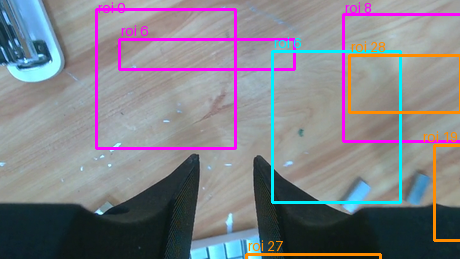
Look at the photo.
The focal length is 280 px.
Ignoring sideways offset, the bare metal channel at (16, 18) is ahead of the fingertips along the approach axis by 49 mm.
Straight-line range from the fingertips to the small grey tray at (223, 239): 88 mm.
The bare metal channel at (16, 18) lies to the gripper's left.
